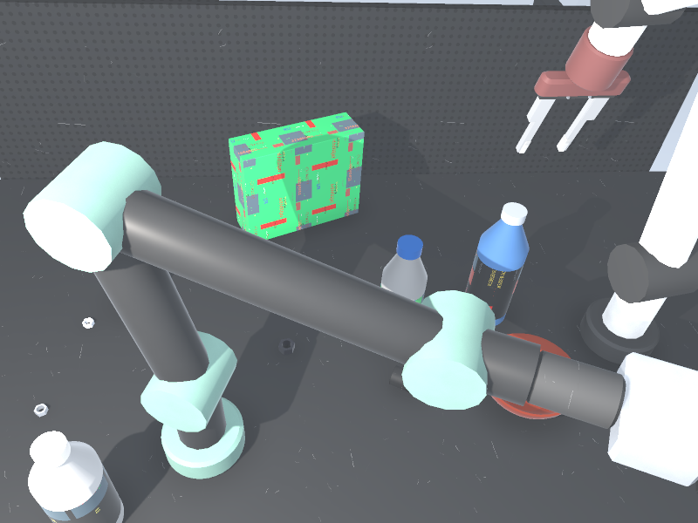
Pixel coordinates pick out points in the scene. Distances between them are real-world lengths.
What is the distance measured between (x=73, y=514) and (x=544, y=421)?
1.760 ft

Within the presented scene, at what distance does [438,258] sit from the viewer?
0.943m

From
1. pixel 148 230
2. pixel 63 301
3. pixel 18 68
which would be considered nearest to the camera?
pixel 148 230

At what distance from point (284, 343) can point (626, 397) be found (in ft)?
1.493

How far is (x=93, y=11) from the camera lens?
91.1 cm

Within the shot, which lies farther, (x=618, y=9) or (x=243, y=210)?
(x=243, y=210)

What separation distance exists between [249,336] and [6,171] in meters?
0.632

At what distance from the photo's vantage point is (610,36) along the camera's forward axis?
2.406 feet

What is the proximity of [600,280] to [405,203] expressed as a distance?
0.340 meters

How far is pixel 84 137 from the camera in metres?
1.062

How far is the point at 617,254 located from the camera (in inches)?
29.52

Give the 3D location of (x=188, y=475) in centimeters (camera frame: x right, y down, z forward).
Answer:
(-17.9, 23.9, 66.3)

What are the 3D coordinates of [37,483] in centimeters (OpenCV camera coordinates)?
(-27.9, 19.9, 53.3)

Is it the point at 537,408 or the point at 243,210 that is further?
the point at 243,210

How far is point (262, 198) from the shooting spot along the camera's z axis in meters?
0.891

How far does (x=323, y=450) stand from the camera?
70.2 cm

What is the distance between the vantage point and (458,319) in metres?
0.495
